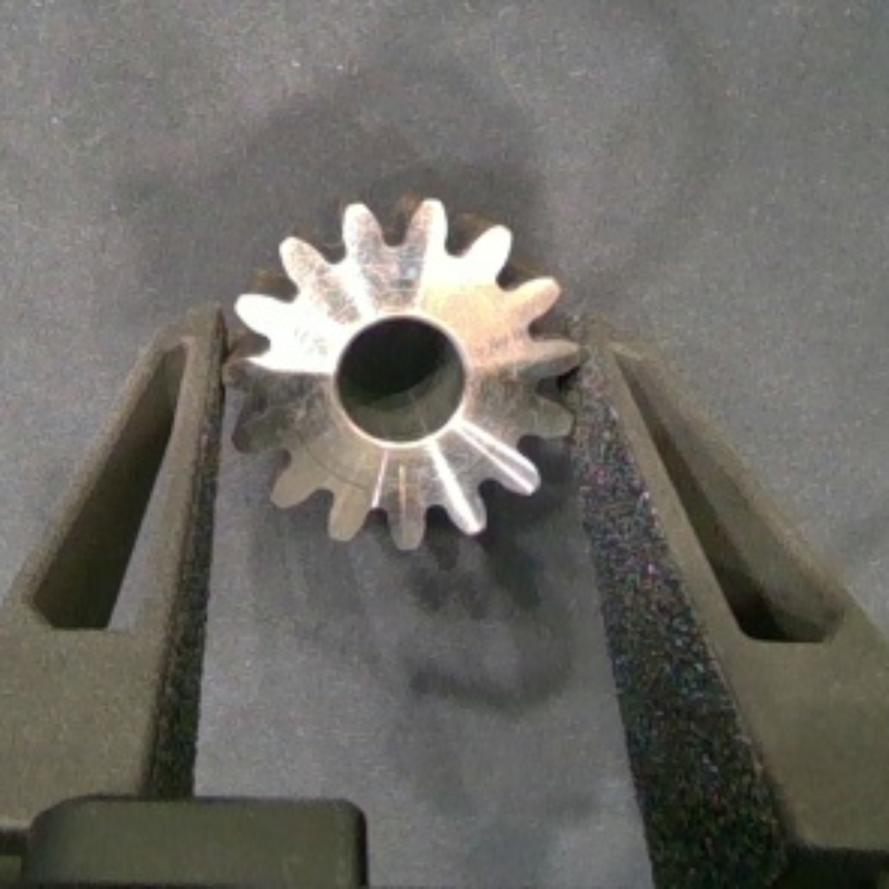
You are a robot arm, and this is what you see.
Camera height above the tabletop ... 147 millimetres
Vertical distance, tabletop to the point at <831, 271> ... 0 millimetres
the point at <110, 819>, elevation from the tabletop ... 94 millimetres
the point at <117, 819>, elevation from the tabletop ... 94 millimetres
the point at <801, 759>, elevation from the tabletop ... 88 millimetres
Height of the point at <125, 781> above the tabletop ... 89 millimetres
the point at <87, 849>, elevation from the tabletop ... 95 millimetres
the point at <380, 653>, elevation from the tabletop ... 0 millimetres
